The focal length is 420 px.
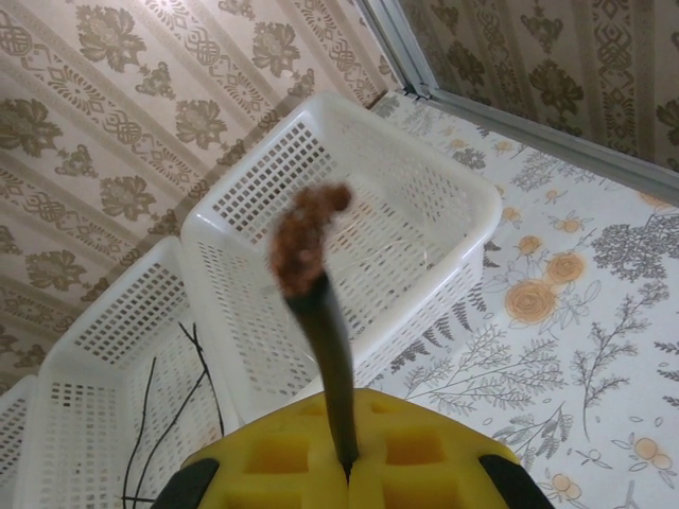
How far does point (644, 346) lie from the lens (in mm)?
294

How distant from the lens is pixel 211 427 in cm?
46.5

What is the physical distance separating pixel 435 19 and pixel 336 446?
566 mm

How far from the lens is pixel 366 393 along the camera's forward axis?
8.8 centimetres

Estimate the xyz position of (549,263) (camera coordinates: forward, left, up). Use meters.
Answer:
(0.363, -0.182, -0.008)

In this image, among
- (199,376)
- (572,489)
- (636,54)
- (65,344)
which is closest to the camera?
(572,489)

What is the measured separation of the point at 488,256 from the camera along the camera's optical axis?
0.399 m

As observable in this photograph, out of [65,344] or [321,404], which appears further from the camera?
[65,344]

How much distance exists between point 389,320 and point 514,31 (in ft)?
1.089

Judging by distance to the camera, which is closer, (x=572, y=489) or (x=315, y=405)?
(x=315, y=405)

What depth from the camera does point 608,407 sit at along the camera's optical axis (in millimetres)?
287

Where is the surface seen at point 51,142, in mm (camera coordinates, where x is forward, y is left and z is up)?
(484, 344, 132)

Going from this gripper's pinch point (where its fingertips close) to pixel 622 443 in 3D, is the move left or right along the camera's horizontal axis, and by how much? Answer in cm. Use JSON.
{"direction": "right", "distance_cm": 18.5}

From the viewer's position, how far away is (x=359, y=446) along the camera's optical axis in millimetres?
67

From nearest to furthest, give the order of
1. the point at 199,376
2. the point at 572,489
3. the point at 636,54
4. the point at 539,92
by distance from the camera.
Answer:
the point at 572,489 < the point at 636,54 < the point at 539,92 < the point at 199,376

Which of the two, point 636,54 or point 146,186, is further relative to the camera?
point 146,186

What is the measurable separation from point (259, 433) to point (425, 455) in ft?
0.097

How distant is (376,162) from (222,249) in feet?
0.744

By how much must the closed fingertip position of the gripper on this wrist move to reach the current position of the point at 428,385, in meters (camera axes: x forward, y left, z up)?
(0.271, -0.074, -0.080)

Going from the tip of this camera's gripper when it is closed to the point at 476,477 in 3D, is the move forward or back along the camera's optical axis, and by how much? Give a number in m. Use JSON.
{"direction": "back", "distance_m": 0.035}

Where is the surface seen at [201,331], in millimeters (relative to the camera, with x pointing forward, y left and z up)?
(406, 139, -76)

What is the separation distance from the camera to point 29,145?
47.6 centimetres

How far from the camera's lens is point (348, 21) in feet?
1.879

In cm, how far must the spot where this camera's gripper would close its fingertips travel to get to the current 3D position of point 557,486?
26.7

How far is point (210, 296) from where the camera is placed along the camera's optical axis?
0.431 m

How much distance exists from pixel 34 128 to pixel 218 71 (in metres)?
0.222

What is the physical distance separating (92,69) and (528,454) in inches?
22.67
